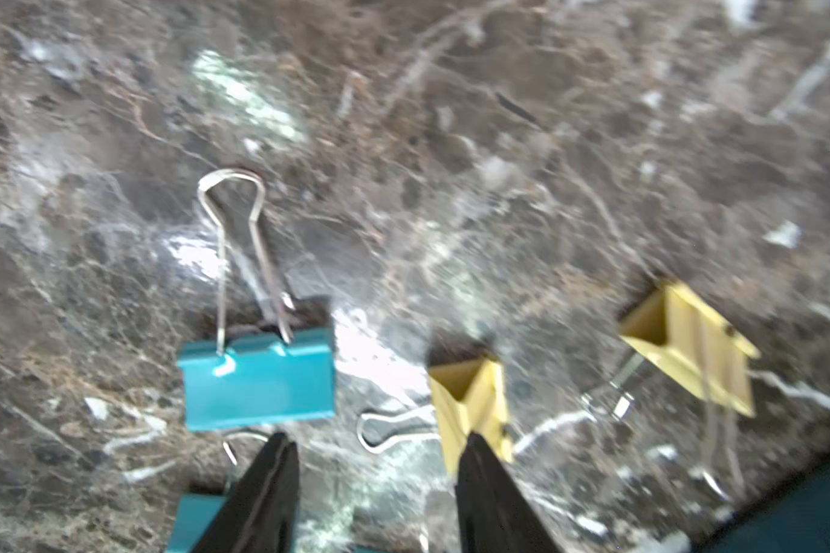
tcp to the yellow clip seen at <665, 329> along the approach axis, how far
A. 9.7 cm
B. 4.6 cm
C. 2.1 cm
B
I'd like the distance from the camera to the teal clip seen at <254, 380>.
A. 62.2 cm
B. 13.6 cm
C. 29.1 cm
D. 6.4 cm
B
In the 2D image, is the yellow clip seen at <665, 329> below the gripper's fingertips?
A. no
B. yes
A
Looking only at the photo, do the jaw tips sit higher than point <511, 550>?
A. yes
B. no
A
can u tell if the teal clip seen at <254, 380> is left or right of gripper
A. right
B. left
B
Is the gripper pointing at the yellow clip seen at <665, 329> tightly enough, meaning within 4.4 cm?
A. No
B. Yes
A
